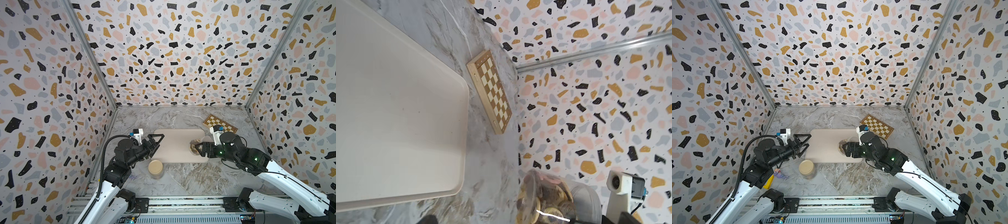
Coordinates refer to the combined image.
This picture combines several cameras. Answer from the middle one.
**Is the cookies at (543, 208) beyond where the jaws end up after a 20 cm advance along their pointing direction? Return a boolean.**
False

**In this wrist-cam shot, is the cookies at (543, 208) on the left or the right side of the fingers? Tell me briefly.**
In this image, the cookies at (543, 208) sits on the gripper's right.

